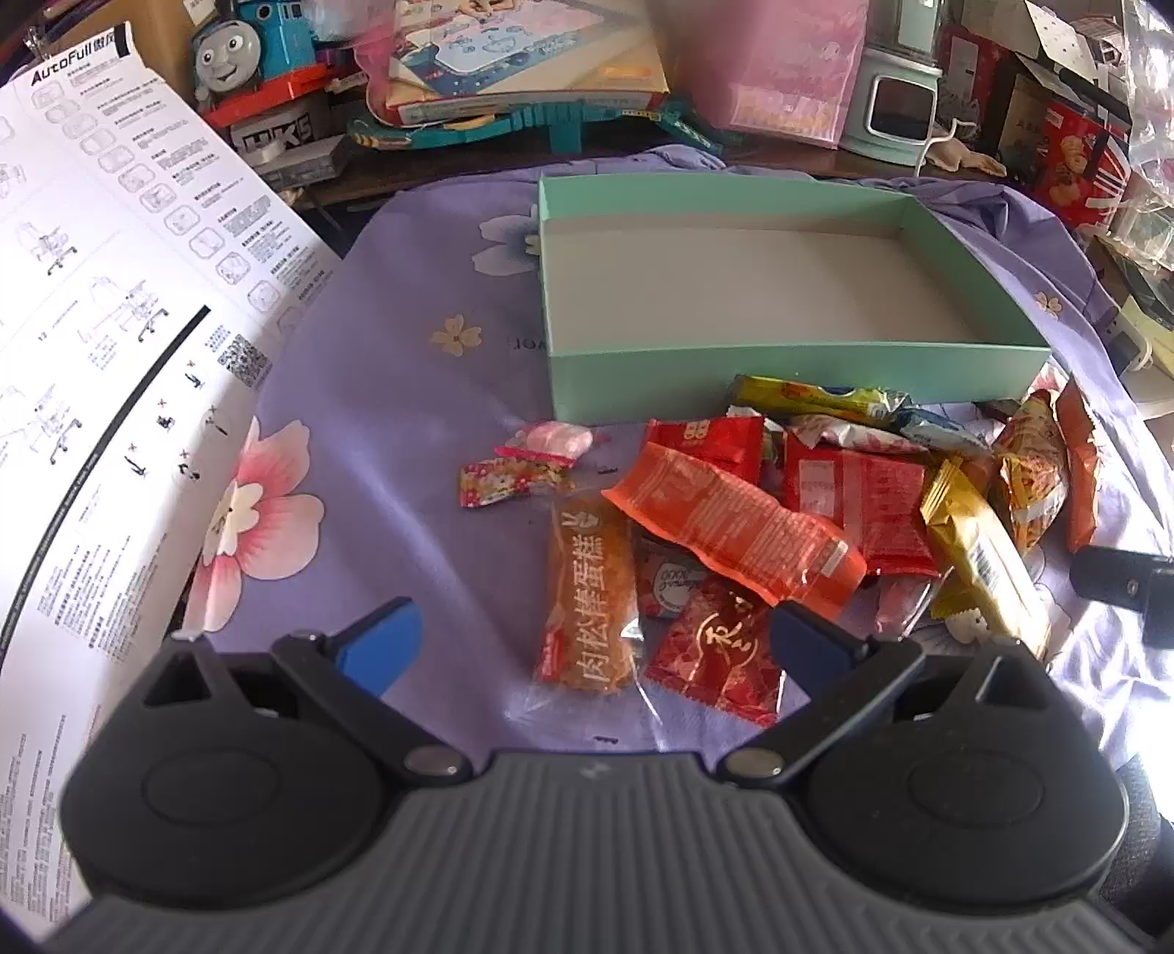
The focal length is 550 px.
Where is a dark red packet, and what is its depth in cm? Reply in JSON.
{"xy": [716, 654], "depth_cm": 22.3}
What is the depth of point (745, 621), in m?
0.227
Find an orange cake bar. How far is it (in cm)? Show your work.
Location: (588, 595)
Opposite edges: (550, 587), (636, 595)
Apparent span = sqrt((636 - 550)**2 + (595 - 587)**2) = 86 px
Physical span ~ 3.9 cm
Distance from the camera = focal length * physical span / apparent span = 550 * 3.9 / 86 = 24.9 cm
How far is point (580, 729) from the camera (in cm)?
21.8
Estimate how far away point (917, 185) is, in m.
0.557
